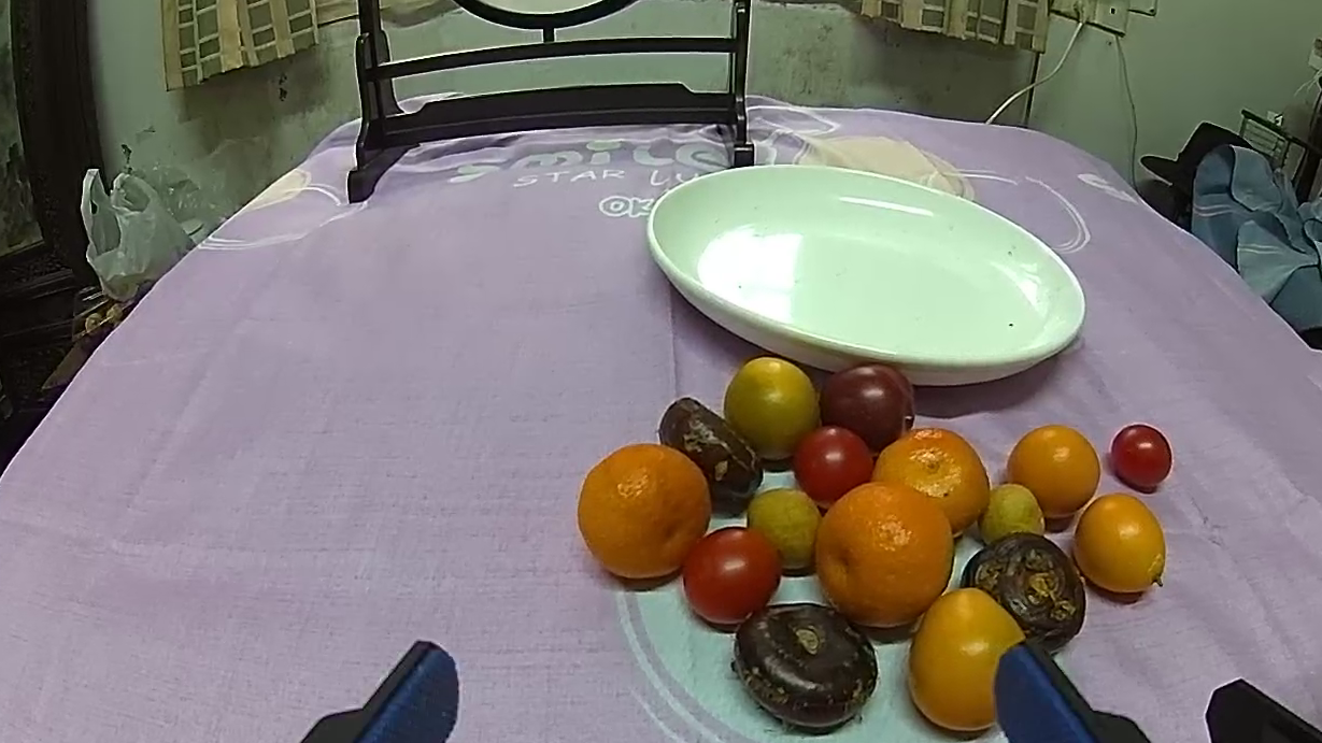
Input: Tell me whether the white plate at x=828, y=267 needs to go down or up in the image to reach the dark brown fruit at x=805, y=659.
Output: down
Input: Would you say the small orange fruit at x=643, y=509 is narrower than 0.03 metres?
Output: no
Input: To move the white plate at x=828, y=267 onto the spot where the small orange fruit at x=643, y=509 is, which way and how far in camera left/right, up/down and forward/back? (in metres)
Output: left: 0.087 metres, down: 0.129 metres, back: 0.182 metres
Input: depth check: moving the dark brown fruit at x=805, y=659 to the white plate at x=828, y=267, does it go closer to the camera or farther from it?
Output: farther
